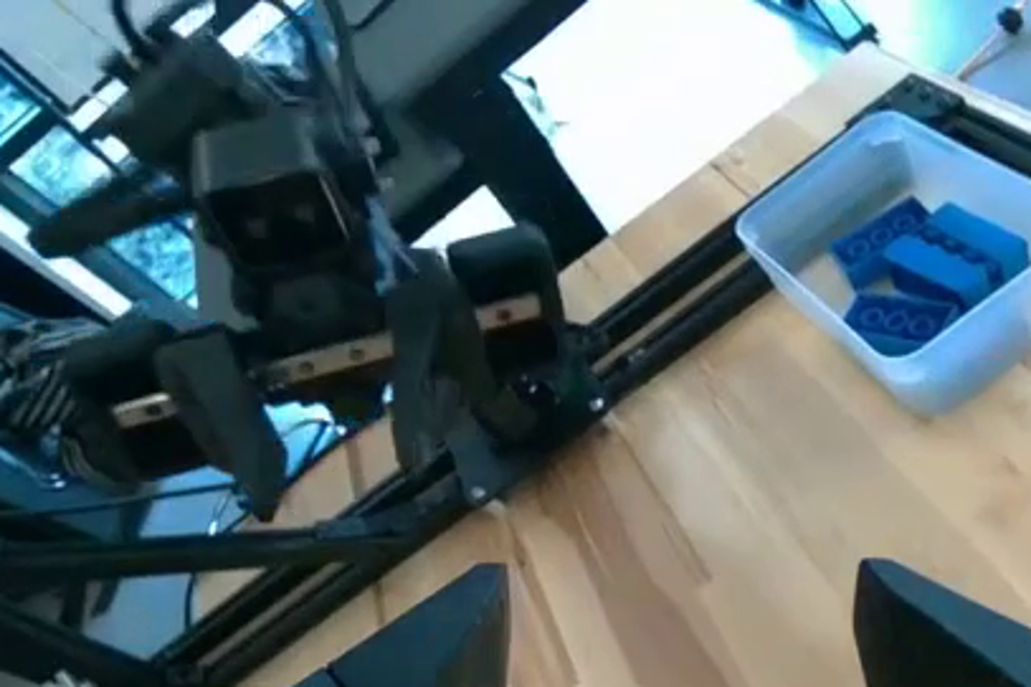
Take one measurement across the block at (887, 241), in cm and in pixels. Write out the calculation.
Physical size ≈ 6.3 cm
Edges: (842, 269), (928, 217)
Apparent size = √((928 - 842)² + (269 - 217)²) = 100 px
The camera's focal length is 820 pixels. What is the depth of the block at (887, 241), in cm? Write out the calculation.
Depth = focal length · physical size / apparent size = 820 · 6.3 / 100 = 51.7 cm
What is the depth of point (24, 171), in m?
3.079
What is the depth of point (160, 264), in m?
3.281
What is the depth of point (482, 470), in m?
0.607
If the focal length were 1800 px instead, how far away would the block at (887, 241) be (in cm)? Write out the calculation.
Depth = focal length · physical size / apparent size = 1800 · 6.3 / 100 = 113.4 cm
